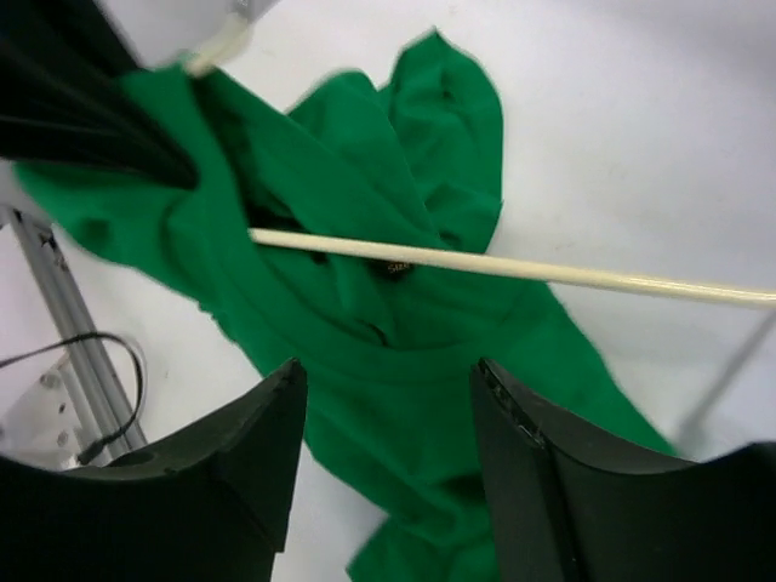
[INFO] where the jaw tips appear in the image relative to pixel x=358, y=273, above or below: below
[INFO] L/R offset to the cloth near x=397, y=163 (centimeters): right 0.4
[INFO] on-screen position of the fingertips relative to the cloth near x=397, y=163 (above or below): below
